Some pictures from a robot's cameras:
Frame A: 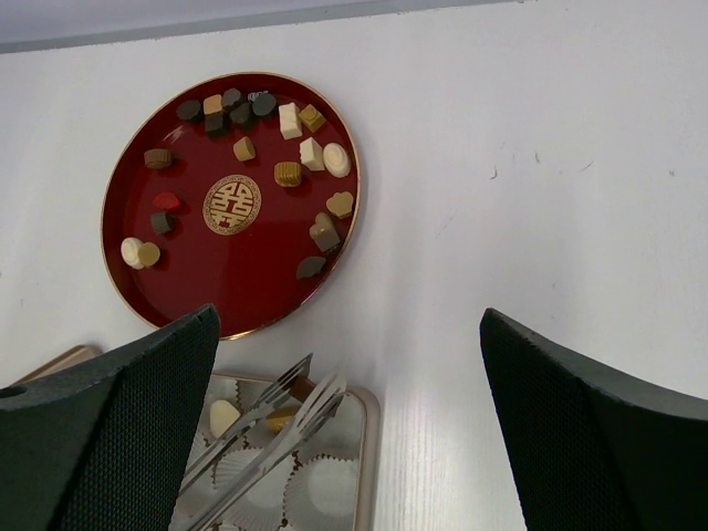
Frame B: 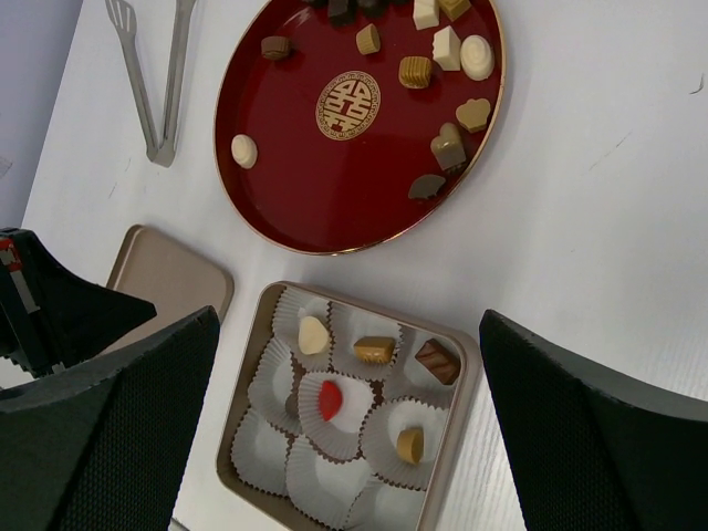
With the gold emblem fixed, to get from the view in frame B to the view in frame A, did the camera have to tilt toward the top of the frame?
yes

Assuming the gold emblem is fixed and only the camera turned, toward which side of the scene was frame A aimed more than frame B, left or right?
right

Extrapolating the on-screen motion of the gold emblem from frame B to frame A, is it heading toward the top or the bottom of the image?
the bottom

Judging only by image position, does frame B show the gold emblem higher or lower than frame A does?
higher

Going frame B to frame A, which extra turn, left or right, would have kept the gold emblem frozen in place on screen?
left

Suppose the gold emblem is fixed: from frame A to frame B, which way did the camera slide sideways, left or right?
left

